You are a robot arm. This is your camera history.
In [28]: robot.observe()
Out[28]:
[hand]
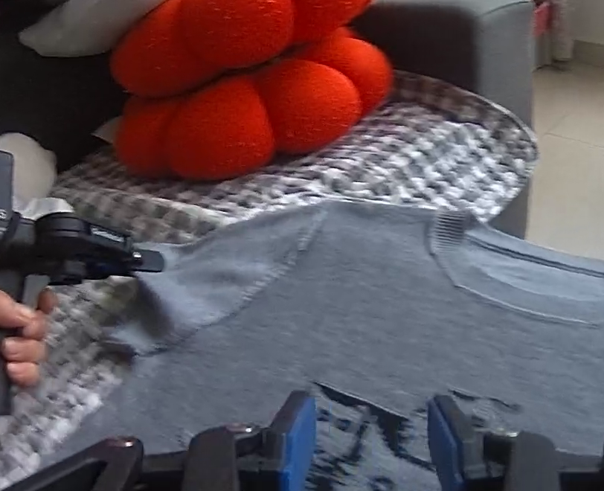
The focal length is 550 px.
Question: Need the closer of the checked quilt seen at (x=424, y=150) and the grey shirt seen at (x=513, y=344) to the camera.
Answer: the grey shirt

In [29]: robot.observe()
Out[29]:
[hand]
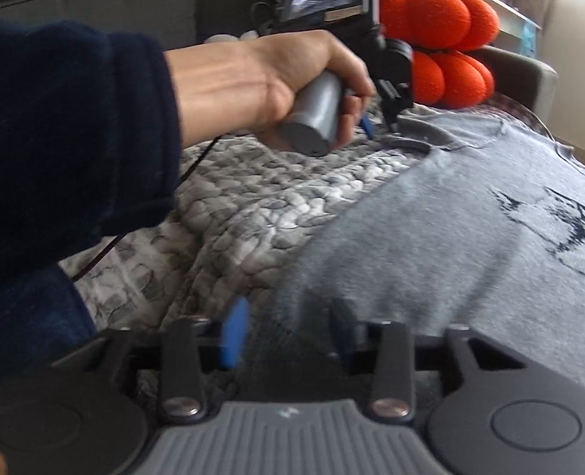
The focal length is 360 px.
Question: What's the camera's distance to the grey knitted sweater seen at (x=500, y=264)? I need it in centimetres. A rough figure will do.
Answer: around 20 cm

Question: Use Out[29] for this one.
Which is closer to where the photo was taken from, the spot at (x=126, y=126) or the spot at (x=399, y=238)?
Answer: the spot at (x=126, y=126)

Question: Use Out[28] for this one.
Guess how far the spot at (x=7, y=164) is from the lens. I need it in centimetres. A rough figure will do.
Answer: around 34 cm

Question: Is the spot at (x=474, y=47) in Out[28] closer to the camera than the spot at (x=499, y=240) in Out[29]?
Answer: no

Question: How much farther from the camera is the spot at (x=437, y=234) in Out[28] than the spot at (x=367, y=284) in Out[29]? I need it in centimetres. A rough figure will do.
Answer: 24 cm

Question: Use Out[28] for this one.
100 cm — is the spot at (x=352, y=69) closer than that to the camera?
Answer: yes

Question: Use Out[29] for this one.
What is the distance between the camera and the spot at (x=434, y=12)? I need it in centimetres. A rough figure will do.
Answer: around 50 cm

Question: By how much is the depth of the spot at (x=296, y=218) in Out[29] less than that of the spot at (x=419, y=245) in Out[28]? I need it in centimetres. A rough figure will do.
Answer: 18 cm

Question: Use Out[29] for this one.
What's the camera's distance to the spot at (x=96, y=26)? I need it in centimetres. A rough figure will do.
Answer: around 50 cm

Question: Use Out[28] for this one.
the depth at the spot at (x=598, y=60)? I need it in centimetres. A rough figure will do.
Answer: around 186 cm

